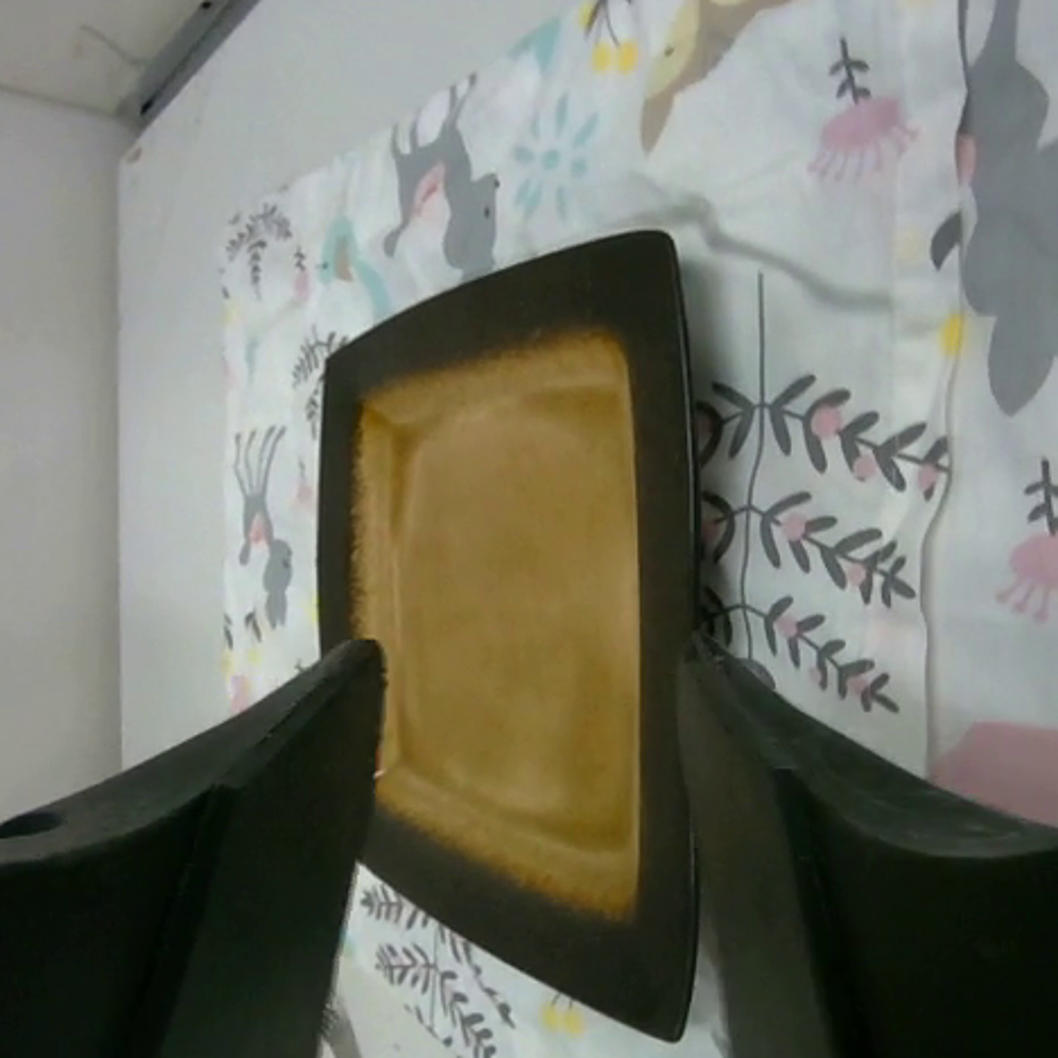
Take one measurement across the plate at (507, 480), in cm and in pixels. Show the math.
Physical size ≈ 19.7 cm
Edge pixels: (507, 270), (507, 961)
Size in pixels = 961 − 270 = 691 px
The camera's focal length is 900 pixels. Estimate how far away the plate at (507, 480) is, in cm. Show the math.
Distance = focal length × physical size / size in pixels = 900 × 19.7 / 691 = 25.7 cm
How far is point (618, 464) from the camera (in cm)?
23.8
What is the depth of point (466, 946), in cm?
30.9
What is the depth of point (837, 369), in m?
0.190
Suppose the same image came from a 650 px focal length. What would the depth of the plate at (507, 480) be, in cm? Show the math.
Distance = focal length × physical size / size in pixels = 650 × 19.7 / 691 = 18.5 cm
